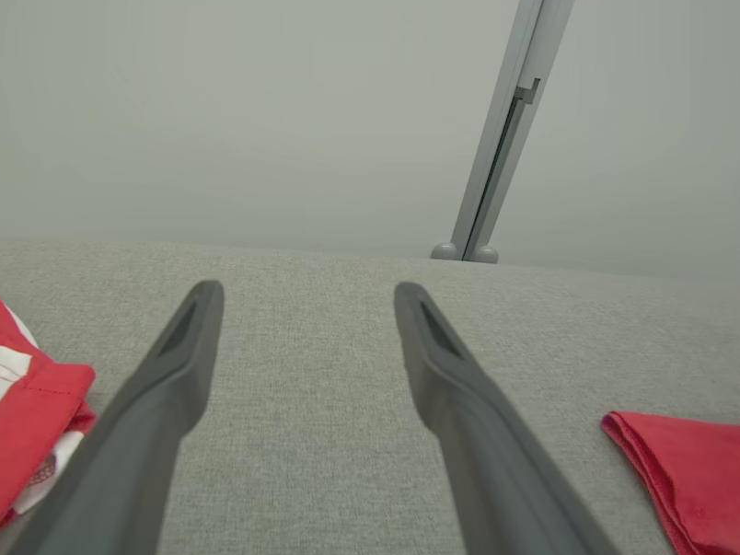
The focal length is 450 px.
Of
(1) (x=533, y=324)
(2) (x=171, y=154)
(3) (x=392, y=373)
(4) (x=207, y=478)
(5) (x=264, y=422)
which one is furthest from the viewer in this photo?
(2) (x=171, y=154)

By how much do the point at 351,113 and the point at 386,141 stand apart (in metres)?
0.065

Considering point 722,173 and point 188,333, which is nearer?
point 188,333

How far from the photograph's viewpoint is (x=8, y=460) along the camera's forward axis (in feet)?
0.548

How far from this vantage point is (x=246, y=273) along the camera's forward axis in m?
0.360

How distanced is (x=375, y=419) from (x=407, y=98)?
1.641 ft

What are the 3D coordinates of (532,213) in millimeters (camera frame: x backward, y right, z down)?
(-742, 255, -101)

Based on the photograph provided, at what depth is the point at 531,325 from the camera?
350 mm

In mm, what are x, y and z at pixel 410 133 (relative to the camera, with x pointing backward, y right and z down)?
(-650, 56, -206)

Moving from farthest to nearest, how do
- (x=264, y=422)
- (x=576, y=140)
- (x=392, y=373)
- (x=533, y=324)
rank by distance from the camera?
(x=576, y=140), (x=533, y=324), (x=392, y=373), (x=264, y=422)

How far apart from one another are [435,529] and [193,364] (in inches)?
6.46

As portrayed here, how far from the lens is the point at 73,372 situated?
0.206m

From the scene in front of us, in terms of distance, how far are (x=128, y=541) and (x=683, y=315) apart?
0.460m

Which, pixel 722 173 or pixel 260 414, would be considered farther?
pixel 722 173

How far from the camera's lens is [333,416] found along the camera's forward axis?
24.1 centimetres

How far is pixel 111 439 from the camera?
0.063m

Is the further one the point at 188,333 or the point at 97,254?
the point at 97,254

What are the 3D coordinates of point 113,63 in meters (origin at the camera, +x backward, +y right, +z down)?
(-0.548, -0.337, -0.282)

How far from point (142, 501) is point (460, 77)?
0.652 m

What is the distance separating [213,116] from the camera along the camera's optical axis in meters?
0.599

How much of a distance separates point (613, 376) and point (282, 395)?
21.5cm

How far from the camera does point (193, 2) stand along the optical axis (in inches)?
20.71

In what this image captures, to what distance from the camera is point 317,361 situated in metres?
0.275
